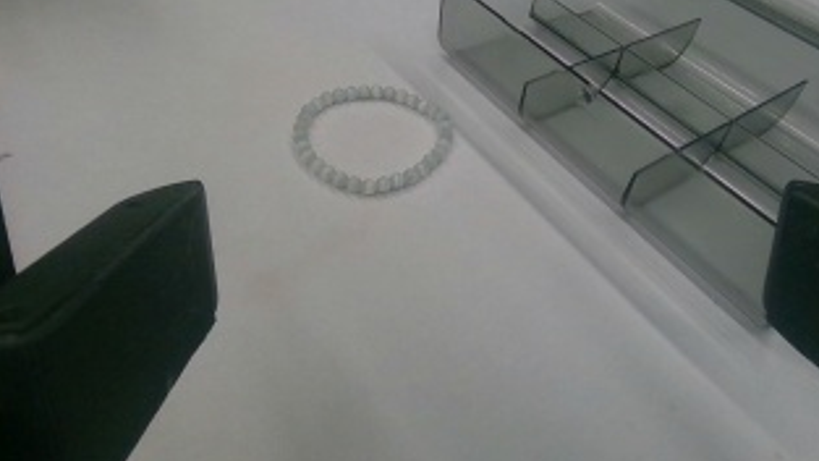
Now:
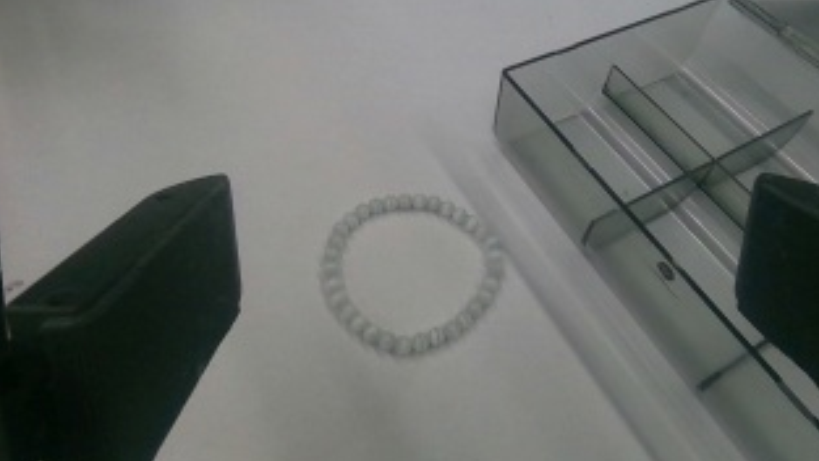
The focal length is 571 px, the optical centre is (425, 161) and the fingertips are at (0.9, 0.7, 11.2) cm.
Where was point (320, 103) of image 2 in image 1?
[283, 28]
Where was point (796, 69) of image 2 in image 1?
out of view
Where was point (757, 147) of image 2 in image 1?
[661, 52]
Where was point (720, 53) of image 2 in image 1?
out of view
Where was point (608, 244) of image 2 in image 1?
[542, 119]
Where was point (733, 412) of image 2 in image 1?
[658, 227]
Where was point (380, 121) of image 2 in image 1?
[338, 39]
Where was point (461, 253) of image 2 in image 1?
[416, 127]
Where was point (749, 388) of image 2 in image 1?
[669, 210]
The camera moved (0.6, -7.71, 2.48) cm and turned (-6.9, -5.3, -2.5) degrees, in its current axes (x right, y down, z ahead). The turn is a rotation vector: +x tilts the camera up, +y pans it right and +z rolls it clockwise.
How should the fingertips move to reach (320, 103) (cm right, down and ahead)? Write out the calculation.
In image 1: (283, 28)
Lens distortion: small
Corrected for the turn = (283, 28) rotated by (6.9, 5.3, 2.5) degrees = (341, -49)
Parallax in y = -49 - 103 = -152 px
Pixels from centre = -49 - 161 = -210 px
Depth = (focal length * move down - pixels from centre * move ahead) / parallax = (571 * (-7.71) - (-210) * 2.48) / (-152) = (-4402.41 - (-520.8)) / (-152) = -3881.61 / (-152) = 25.5 cm
Right of the camera = (x - centre x) * depth / focal length = (320 - 425) * 25.5 / 571 = -4.7 cm
Down from the camera = (y - centre y) * depth / focal length = (103 - 161) * 25.5 / 571 = -2.6 cm
Offset = (right, down, depth) - fingertips = (-4.7, -2.6, 25.5) - (0.9, 0.7, 11.2) = (-5.6, -3.3, 14.3) cm
Is that point where the fingertips would close? no
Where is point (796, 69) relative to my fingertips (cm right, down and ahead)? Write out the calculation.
In image 1: out of view, so can't triangulate
Estimated depth ≈ 23.8 cm
Right of the camera ≈ 15.6 cm
Down from the camera ≈ -3.9 cm
Offset = (right, down, depth) - fingertips = (15.6, -3.9, 23.8) - (0.9, 0.7, 11.2) = (14.7, -4.6, 12.6) cm
Is that point where the fingertips would close? no
